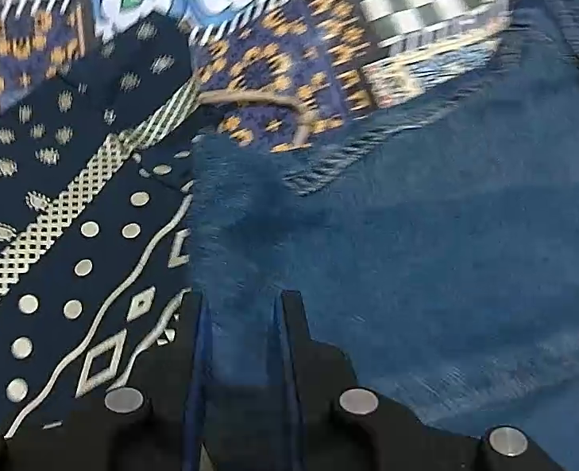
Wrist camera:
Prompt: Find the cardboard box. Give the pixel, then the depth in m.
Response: Not in the image

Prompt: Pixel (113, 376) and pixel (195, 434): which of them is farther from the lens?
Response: Pixel (113, 376)

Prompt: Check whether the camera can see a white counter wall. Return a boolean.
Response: False

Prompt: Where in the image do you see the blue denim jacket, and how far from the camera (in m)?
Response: (546, 261), 0.165 meters

